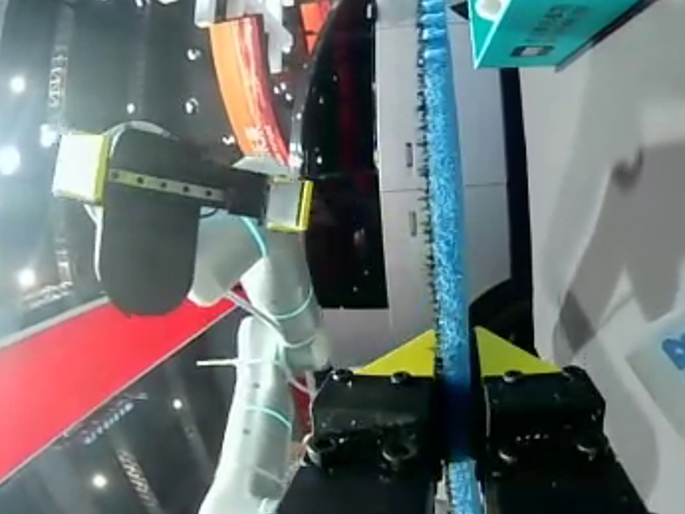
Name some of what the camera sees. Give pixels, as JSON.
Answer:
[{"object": "insole", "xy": [443, 161]}]

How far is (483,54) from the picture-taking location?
1.681 ft

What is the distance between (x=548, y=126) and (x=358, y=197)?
6.622 ft

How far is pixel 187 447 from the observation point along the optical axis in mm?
5935

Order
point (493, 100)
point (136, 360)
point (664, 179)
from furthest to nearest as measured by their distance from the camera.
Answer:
point (136, 360) > point (493, 100) > point (664, 179)

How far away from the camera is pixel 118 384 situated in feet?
15.074

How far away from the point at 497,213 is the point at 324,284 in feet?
4.015

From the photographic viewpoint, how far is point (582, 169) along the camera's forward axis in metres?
0.530

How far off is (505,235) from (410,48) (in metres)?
1.314

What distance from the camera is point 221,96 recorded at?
6.507 m

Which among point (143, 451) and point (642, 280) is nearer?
point (642, 280)

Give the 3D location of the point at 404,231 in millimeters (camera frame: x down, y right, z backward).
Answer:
(-158, 377, -2562)

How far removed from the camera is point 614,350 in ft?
1.530

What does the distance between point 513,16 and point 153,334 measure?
570.0 cm

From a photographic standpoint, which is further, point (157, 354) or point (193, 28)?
point (193, 28)

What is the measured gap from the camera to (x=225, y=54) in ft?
20.300

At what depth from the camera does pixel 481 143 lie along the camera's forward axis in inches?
93.08

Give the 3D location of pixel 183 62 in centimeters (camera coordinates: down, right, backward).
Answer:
(-290.6, -273.3, -595.2)
